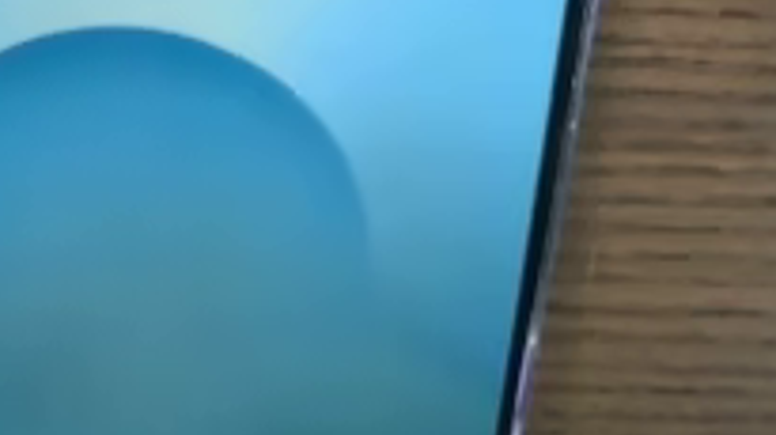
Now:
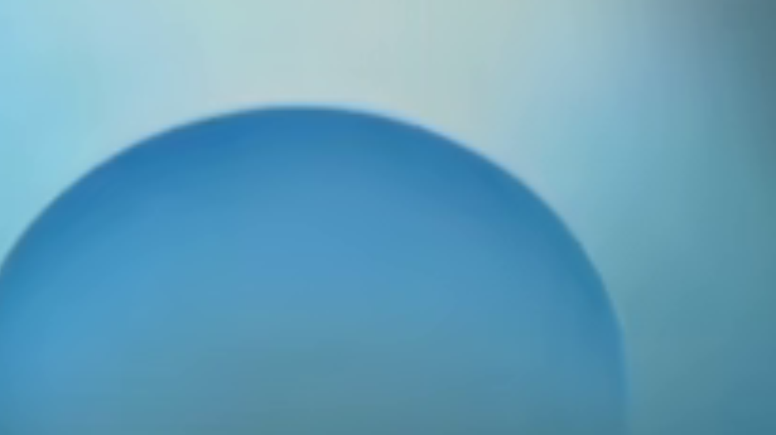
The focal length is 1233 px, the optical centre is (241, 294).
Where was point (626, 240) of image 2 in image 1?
[363, 125]
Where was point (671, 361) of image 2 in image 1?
[404, 217]
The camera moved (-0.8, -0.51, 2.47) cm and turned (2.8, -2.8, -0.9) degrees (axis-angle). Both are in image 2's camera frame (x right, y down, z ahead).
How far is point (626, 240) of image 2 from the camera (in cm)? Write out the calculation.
In image 1: (363, 125)
Lens distortion: small
Without the rotation = (363, 125) rotated by (-2.8, 2.8, 0.9) degrees = (426, 188)
Shift in x = 426 - 626 = -200 px
Pixels from centre = 426 - 241 = 185 px
Depth = (focal length * move right - pixels from centre * move ahead) / shift = (1233 * (-0.8) - 185 * 2.47) / (-200) = (-986.4 - 456.95) / (-200) = -1443.35 / (-200) = 7.2 cm
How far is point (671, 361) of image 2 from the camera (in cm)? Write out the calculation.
In image 1: (404, 217)
Lens distortion: small
Without the rotation = (404, 217) rotated by (-2.8, 2.8, 0.9) degrees = (466, 280)
Shift in x = 466 - 671 = -205 px
Pixels from centre = 466 - 241 = 225 px
Depth = (focal length * move right - pixels from centre * move ahead) / shift = (1233 * (-0.8) - 225 * 2.47) / (-205) = (-986.4 - 555.75) / (-205) = -1542.15 / (-205) = 7.5 cm
